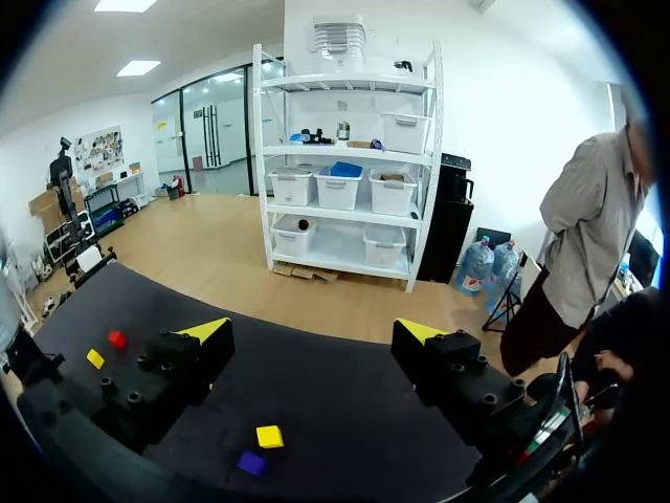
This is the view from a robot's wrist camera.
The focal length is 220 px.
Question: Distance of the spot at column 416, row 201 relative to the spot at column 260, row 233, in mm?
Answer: Just about 1627 millimetres.

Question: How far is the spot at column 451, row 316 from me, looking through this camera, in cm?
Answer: It's roughly 129.0 centimetres from the lens.

